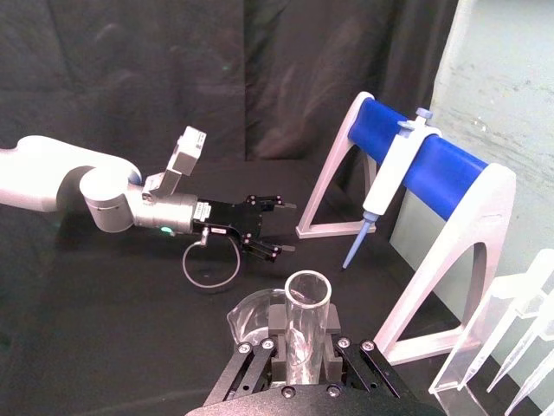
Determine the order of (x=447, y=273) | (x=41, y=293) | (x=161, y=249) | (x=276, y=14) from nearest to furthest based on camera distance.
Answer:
(x=41, y=293)
(x=161, y=249)
(x=276, y=14)
(x=447, y=273)

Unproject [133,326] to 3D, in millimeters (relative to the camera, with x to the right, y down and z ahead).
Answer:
(-192, 159, 457)

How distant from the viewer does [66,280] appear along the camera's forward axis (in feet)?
1.680

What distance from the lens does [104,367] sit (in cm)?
40.4

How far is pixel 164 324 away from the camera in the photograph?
1.515ft

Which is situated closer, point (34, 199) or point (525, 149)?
point (34, 199)

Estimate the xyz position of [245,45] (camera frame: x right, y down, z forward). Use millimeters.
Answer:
(-70, -369, 768)

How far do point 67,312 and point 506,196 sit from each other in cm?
54.9

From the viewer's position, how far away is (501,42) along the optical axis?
0.696 meters

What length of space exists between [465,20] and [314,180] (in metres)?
0.497

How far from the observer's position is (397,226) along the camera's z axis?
1.084 meters

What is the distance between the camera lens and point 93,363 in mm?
408

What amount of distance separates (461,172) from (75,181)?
491 mm

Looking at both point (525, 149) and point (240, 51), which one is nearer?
point (525, 149)

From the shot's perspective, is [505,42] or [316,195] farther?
[505,42]

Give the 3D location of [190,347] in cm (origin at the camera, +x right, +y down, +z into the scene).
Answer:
(-11.0, 17.9, 43.8)

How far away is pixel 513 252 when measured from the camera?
72.1cm

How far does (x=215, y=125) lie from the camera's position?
2.777ft

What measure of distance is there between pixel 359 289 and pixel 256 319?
0.246 m

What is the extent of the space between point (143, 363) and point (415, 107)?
84.0cm

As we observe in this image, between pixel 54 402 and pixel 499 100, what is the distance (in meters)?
0.908

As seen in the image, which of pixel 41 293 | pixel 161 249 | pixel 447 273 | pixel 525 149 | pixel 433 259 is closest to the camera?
pixel 433 259

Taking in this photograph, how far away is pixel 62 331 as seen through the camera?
440 mm
